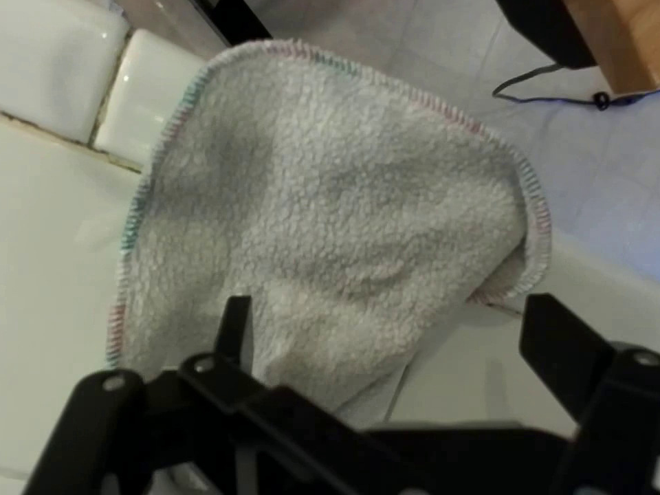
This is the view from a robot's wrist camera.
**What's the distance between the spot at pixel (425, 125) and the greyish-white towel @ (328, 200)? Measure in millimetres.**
I get 42 mm.

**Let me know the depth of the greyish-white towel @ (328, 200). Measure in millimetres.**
It's 168 mm away.

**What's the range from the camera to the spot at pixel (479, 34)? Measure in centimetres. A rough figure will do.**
Looks like 115 cm.

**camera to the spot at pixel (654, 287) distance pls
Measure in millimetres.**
252 mm from the camera.

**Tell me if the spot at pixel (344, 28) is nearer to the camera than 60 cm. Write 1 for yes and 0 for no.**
0

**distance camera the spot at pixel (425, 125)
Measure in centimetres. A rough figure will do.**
Maybe 17 cm.

